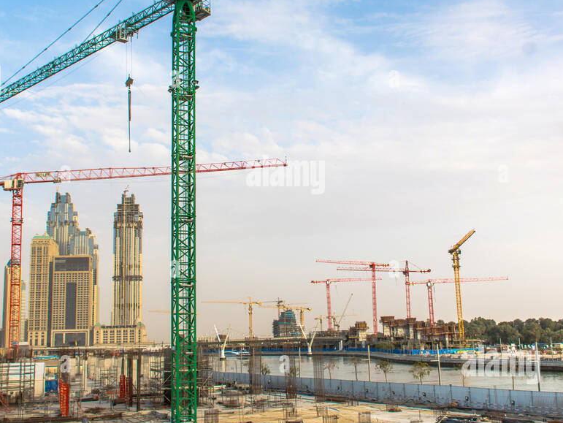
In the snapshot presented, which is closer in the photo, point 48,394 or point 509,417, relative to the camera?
point 509,417

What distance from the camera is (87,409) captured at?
149ft

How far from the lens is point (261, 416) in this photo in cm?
3978

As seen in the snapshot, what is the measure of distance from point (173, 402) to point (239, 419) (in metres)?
8.23

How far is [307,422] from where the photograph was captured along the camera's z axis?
35291 millimetres

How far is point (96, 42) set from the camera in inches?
2124

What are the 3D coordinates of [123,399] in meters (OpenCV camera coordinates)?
(-13.01, 15.52, 48.59)

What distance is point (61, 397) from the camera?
40465 mm

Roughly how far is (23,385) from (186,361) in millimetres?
29453

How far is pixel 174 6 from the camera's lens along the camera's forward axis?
113 feet

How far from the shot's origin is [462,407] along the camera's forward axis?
1505 inches

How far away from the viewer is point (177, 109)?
33.1 metres

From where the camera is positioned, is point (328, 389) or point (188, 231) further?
point (328, 389)

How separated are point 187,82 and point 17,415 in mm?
26823

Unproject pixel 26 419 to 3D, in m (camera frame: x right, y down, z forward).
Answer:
(-16.53, 13.48, 38.26)

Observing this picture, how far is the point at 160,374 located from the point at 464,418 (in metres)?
33.9

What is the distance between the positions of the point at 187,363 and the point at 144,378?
49.1 meters

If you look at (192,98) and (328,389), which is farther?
(328,389)

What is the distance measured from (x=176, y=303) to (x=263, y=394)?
27314 mm

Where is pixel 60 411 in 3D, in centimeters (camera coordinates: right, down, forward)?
(-1594, 1440, 4248)

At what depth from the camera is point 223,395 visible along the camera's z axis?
54.8 meters
